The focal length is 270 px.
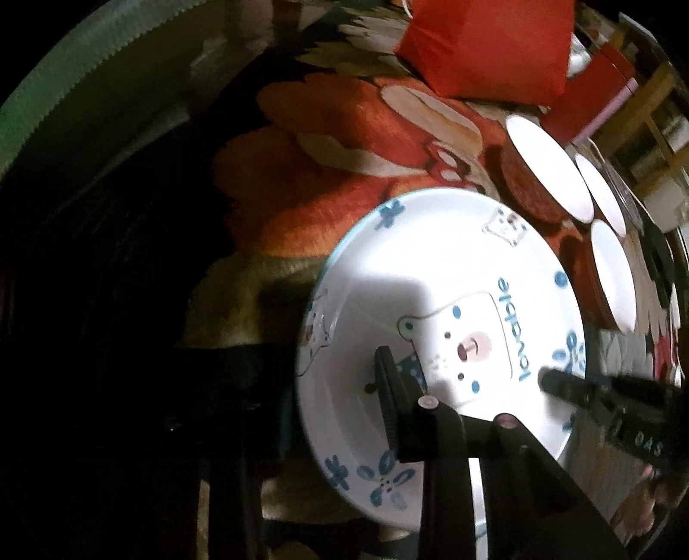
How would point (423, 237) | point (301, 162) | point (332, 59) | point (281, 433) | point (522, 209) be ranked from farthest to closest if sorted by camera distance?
point (332, 59)
point (522, 209)
point (301, 162)
point (423, 237)
point (281, 433)

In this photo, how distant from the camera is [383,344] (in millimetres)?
130

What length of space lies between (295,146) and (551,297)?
21.3cm

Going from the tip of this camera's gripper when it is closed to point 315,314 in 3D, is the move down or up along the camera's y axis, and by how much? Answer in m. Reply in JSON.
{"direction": "up", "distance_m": 0.024}

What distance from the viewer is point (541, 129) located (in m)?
0.17

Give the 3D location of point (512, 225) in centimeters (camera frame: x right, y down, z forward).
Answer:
(10.9, -4.0, 14.4)

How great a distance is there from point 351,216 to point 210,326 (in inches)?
4.18

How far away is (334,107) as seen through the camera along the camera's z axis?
0.634ft

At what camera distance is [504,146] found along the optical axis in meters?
0.17

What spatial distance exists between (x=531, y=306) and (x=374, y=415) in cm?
12.9

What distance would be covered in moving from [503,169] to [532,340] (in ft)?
0.47

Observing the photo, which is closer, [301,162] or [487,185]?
[301,162]

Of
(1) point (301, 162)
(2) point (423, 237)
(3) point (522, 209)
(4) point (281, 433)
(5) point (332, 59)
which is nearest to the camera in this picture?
(4) point (281, 433)

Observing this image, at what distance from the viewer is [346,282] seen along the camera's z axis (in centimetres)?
12.2

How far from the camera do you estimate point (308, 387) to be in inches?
3.81

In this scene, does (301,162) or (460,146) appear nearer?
(301,162)

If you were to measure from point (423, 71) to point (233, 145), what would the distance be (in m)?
0.23

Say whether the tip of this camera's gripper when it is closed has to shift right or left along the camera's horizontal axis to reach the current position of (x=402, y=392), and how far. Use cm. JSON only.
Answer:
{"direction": "right", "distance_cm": 2.1}

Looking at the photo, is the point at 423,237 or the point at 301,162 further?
the point at 301,162

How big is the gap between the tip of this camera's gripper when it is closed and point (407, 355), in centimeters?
3.4

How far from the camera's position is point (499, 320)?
0.15 meters

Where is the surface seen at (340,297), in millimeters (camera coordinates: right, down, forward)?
(-1, 5, 120)

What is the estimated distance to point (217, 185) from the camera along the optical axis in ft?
0.50

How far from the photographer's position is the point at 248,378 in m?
0.13

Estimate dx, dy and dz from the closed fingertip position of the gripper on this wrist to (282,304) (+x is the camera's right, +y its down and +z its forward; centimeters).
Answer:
(-3.3, -2.5, 1.0)

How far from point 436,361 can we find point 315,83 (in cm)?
25.9

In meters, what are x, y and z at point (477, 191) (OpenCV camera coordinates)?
(0.112, -0.079, 0.191)
